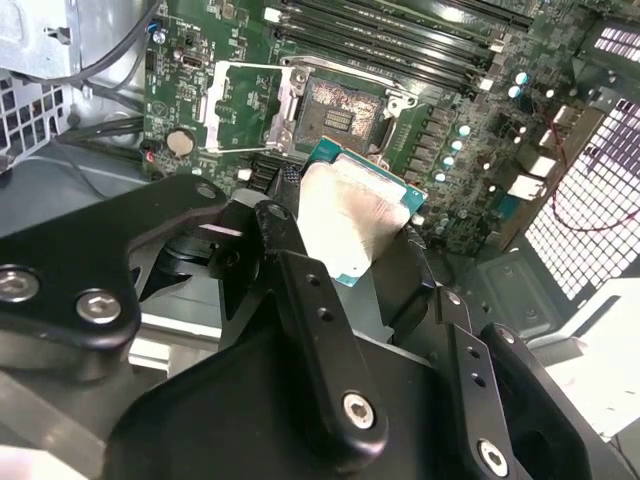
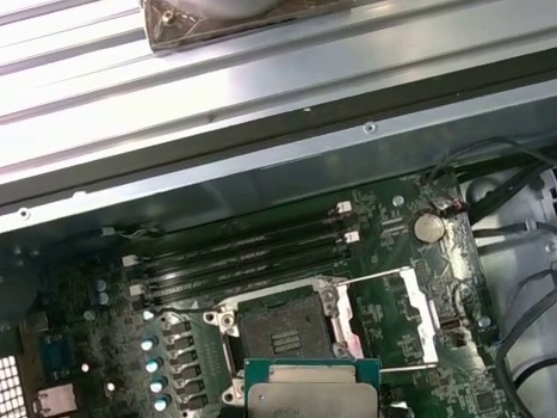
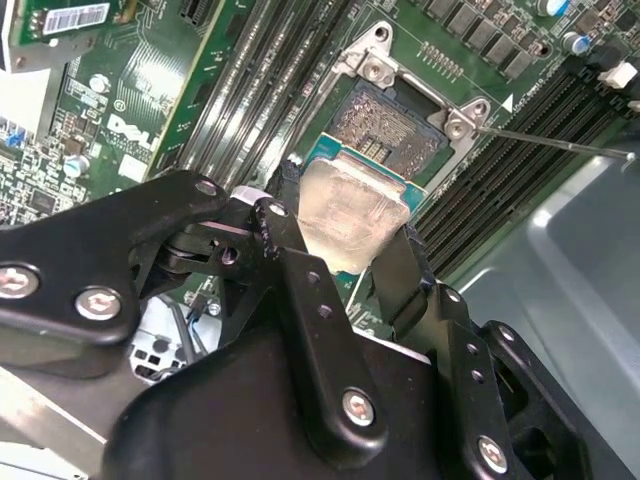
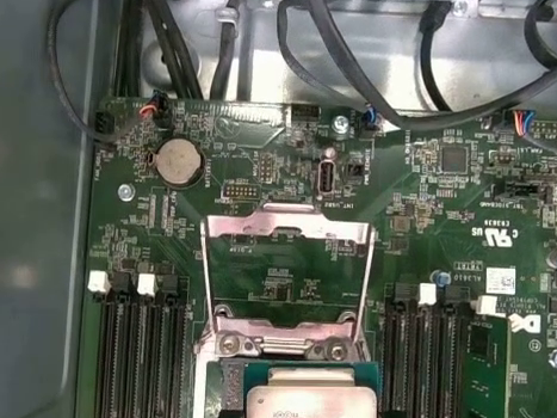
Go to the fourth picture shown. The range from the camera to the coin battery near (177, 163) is twenty-one centimetres.
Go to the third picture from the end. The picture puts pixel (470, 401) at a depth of thirty-one centimetres.
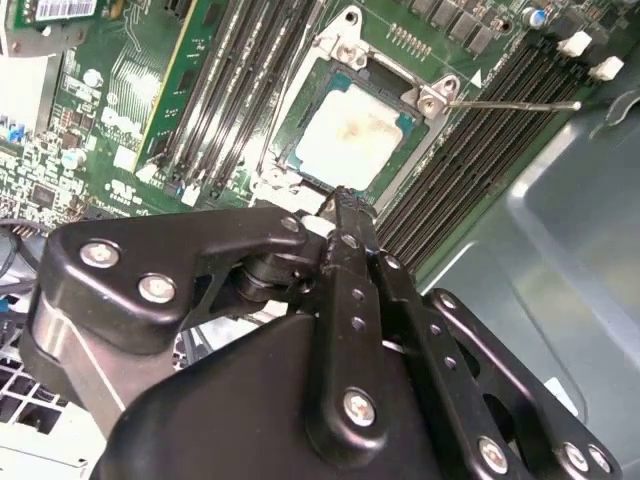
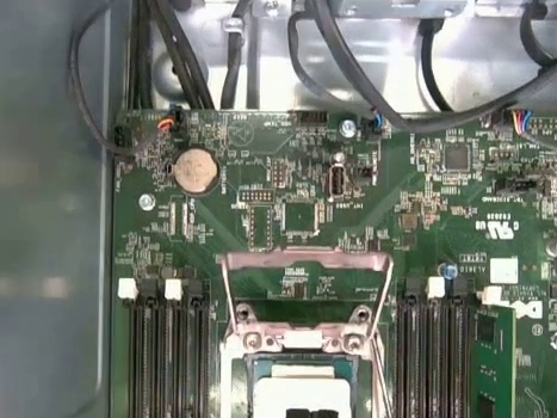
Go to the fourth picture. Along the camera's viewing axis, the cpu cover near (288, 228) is twenty-one centimetres out.
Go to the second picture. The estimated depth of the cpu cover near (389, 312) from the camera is thirty-two centimetres.
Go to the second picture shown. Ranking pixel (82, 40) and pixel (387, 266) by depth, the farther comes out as pixel (82, 40).
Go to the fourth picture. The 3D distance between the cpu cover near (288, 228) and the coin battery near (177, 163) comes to six centimetres.
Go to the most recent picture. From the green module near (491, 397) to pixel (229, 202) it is fourteen centimetres.
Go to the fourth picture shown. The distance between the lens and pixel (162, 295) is twenty centimetres.
